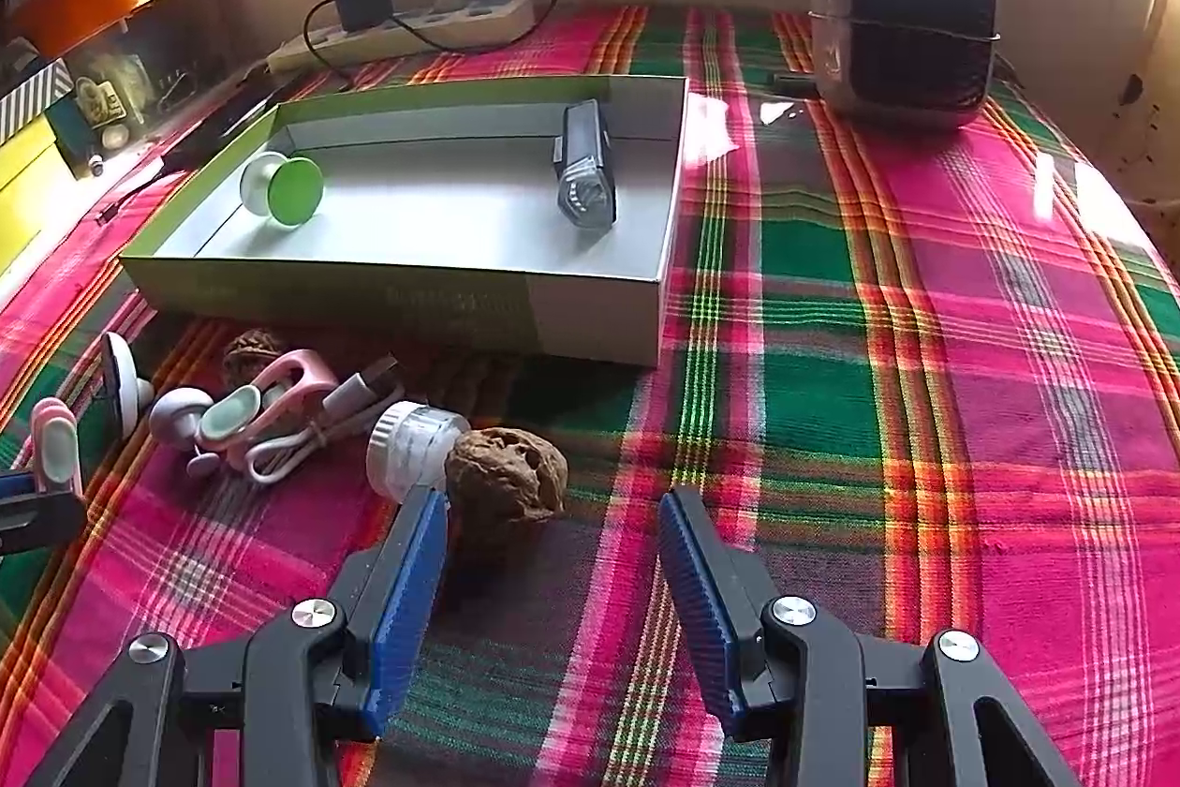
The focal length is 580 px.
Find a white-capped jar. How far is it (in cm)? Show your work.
Pixel: (416, 445)
Edges: (391, 499), (431, 406)
Size in the image = sqrt((431 - 391)^2 + (499 - 406)^2) = 101 px
Physical size ≈ 2.6 cm
Distance from the camera = focal length * physical size / size in the image = 580 * 2.6 / 101 = 14.9 cm
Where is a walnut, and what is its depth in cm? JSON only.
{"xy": [509, 467], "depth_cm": 13.1}
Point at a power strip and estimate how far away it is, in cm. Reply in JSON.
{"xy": [411, 28], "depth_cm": 42.3}
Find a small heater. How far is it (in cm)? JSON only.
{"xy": [907, 8], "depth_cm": 21.5}
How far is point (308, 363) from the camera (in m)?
0.171
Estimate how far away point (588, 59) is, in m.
0.372
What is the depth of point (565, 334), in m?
0.176
